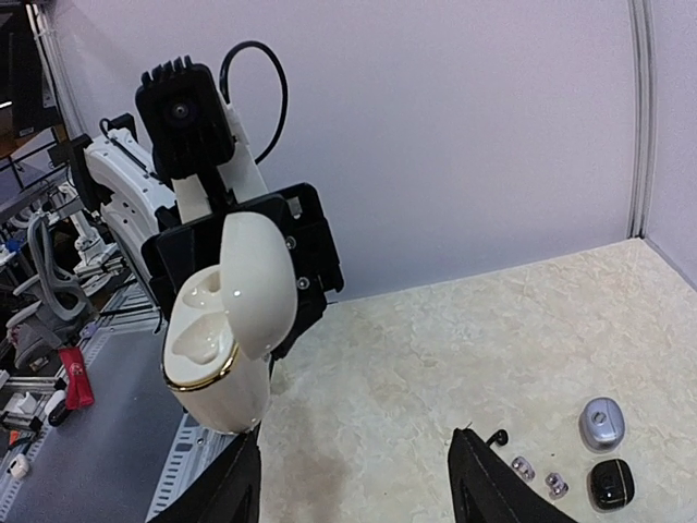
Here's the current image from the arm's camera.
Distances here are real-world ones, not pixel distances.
The straight-line distance between the spot at [467, 449] and the spot at [463, 111] is 548 millimeters.
The direct distance between the spot at [143, 412] and the spot at [356, 510] works out to 399 millimeters.
The spot at [186, 355] sits 82 millimeters from the camera.
From the lens, the spot at [467, 449] is about 79 millimeters away.
The spot at [143, 412] appears at a camera distance of 519 millimeters.
